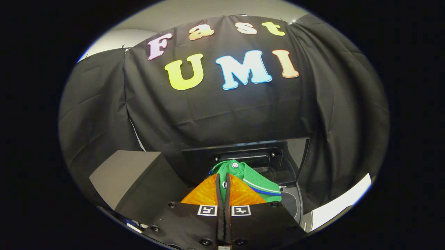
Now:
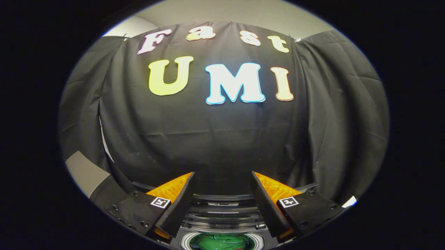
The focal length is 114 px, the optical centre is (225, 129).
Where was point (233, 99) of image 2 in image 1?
[245, 82]
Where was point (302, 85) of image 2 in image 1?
[305, 62]
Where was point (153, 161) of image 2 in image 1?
[186, 145]
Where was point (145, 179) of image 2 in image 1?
[180, 163]
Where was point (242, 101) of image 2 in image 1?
[253, 83]
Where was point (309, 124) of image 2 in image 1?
[316, 96]
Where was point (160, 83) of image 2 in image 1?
[180, 80]
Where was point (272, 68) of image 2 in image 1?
[273, 52]
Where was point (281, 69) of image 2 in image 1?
[282, 51]
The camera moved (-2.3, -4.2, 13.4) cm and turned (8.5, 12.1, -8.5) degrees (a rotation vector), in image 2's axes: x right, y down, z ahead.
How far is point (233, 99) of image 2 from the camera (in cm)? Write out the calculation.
Same point in image 1: (245, 82)
Lens distortion: too large to triangulate
Depth by eye ~ 66.5 cm
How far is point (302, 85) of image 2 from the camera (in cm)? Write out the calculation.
Same point in image 1: (305, 62)
Lens distortion: too large to triangulate
Depth by eye ~ 67.7 cm
